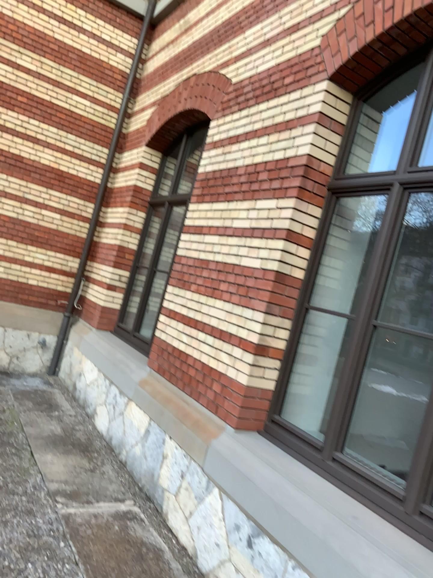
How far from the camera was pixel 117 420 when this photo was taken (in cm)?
450

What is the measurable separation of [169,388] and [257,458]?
1297 mm

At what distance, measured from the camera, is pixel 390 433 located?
479 cm

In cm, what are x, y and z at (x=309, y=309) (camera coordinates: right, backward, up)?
(64, -331, -18)

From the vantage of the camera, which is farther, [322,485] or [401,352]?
[401,352]

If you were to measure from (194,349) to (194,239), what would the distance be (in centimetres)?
98

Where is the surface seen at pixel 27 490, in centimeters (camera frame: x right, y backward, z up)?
(-131, -333, -143)

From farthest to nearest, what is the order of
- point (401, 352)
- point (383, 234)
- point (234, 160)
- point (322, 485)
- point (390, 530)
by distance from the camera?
point (401, 352) → point (234, 160) → point (383, 234) → point (322, 485) → point (390, 530)

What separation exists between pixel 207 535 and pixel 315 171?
236cm

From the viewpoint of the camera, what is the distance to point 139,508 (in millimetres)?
3473

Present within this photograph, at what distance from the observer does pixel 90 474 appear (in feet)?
12.5

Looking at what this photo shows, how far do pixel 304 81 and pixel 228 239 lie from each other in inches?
48.8

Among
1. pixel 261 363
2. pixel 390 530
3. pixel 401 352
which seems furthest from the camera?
pixel 401 352

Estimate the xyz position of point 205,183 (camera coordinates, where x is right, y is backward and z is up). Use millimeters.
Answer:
(-93, -4219, 876)

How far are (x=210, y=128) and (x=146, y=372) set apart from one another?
2.33 meters

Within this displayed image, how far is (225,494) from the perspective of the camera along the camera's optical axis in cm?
287

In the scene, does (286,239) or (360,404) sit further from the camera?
(360,404)

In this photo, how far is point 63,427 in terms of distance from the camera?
461 centimetres

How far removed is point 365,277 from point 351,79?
136 centimetres

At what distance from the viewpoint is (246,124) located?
12.7 ft

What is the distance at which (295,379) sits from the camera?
335 cm

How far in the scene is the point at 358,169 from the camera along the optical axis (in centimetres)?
341

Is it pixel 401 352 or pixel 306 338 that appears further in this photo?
pixel 401 352
